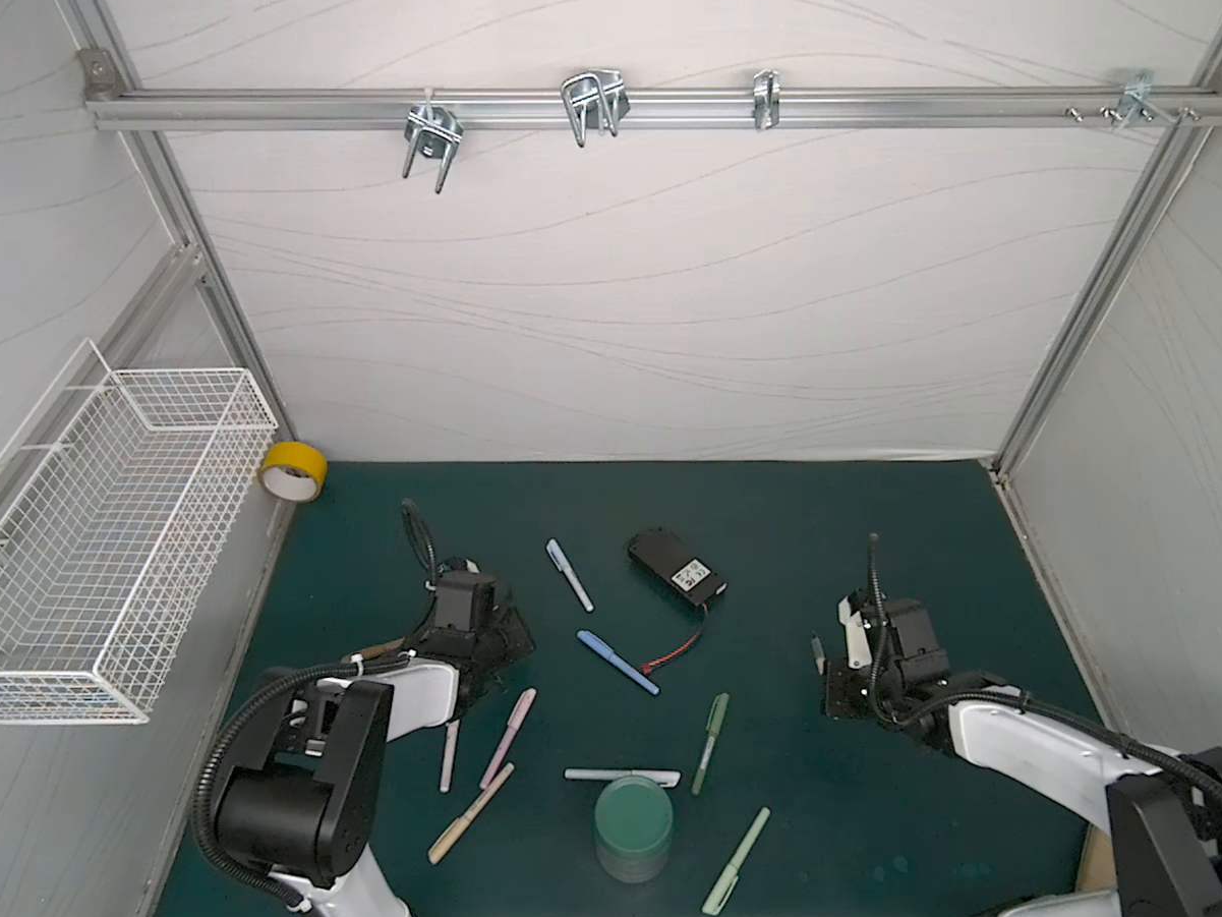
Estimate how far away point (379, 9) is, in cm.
76.9
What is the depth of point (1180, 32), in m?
0.801
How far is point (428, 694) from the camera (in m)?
0.660
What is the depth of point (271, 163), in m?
0.881
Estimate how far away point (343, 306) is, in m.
1.035
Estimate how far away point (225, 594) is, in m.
1.089
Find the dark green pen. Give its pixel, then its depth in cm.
(714, 719), 94.2 cm
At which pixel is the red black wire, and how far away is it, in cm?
(646, 669), 99.4 cm
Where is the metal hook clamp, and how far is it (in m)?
(593, 99), 0.783 m
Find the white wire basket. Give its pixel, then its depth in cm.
(71, 584), 69.6 cm
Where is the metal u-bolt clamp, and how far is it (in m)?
(431, 129), 0.807 m
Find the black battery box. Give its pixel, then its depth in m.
(687, 575), 1.074 m
